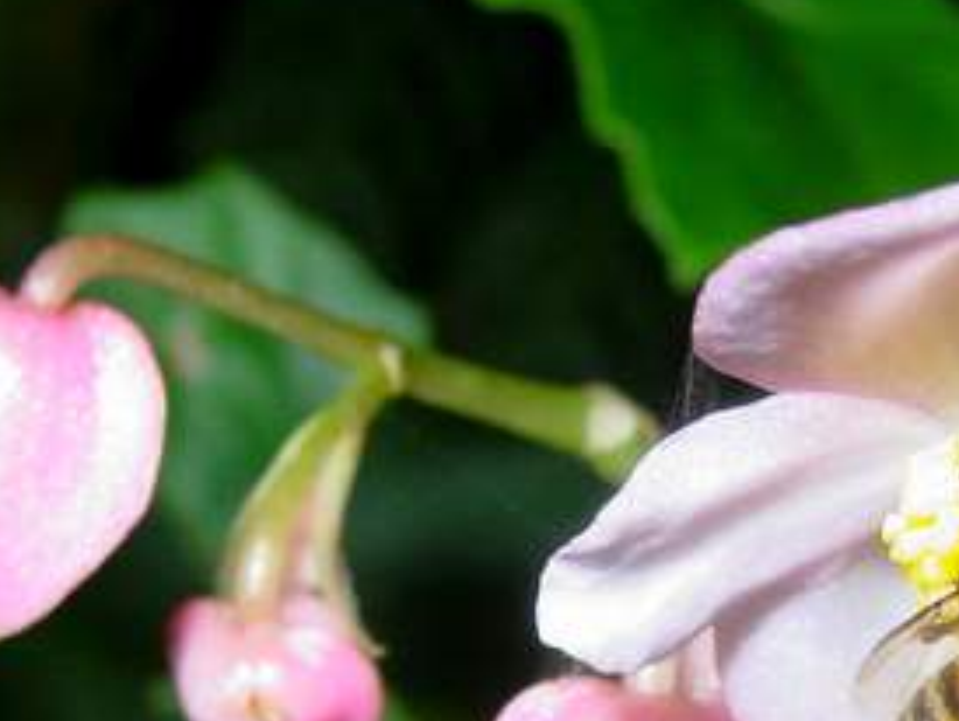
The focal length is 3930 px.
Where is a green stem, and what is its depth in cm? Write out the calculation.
Pixel: (358, 348)
Opposite edges: (50, 250), (652, 439)
Size in the image = √((652 - 50)² + (439 - 250)²) = 631 px
Actual size ≈ 1.9 cm
Distance from the camera = focal length · actual size / size in the image = 3930 · 1.9 / 631 = 11.8 cm
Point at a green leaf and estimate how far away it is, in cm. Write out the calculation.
Pixel: (229, 355)
Opposite edges: (215, 558), (236, 166)
Size in the image = √((236 - 215)² + (558 - 166)²) = 393 px
Actual size ≈ 1.6 cm
Distance from the camera = focal length · actual size / size in the image = 3930 · 1.6 / 393 = 16.0 cm
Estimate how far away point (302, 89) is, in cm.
20.0
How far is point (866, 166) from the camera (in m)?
0.14
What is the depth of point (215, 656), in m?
0.12
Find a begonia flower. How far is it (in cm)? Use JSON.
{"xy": [946, 386], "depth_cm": 11.7}
